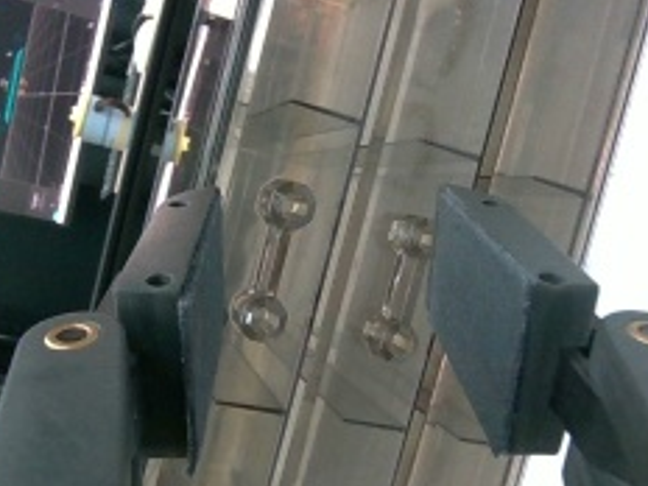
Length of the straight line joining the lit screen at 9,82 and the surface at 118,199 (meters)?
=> approx. 0.58 m
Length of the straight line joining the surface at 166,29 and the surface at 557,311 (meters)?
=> approx. 1.18 m
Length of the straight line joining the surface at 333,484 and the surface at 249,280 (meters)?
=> approx. 0.06 m
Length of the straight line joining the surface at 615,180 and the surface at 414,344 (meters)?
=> approx. 0.07 m
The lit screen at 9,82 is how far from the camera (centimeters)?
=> approx. 138 cm
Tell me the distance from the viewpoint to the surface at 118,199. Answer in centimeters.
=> approx. 105 cm
